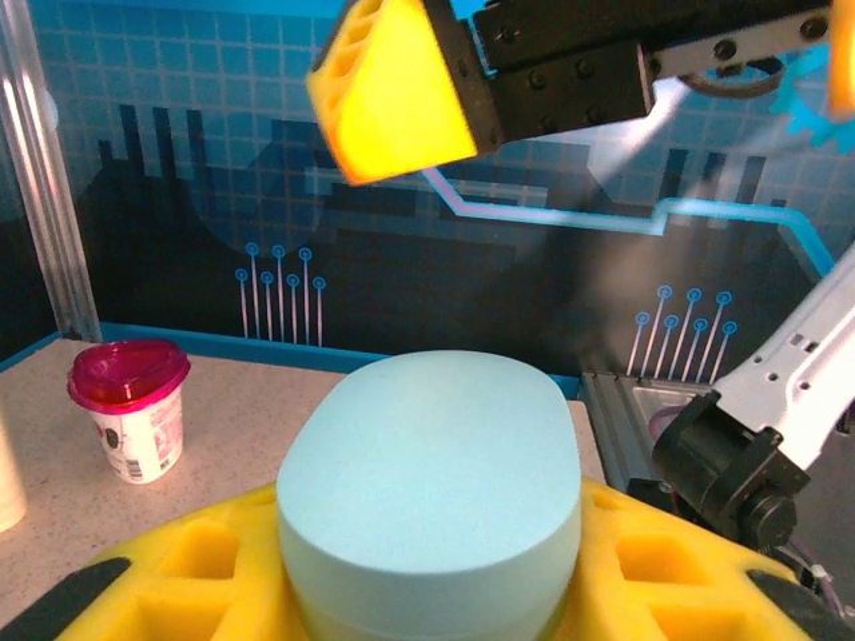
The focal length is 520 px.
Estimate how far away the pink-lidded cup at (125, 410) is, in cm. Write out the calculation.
Actual size ≈ 12.1 cm
Edges: (120, 476), (131, 341)
Apparent size = √((131 - 120)² + (476 - 341)²) = 135 px
Depth = focal length · actual size / apparent size = 520 · 12.1 / 135 = 46.6 cm
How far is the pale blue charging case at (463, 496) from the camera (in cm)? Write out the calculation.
Actual size ≈ 3.5 cm
Edges: (278, 496), (579, 496)
Apparent size = 579 - 278 = 301 px
Depth = focal length · actual size / apparent size = 520 · 3.5 / 301 = 6.0 cm
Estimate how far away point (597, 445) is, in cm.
56.7
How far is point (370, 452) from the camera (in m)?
0.068
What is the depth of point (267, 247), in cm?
69.0
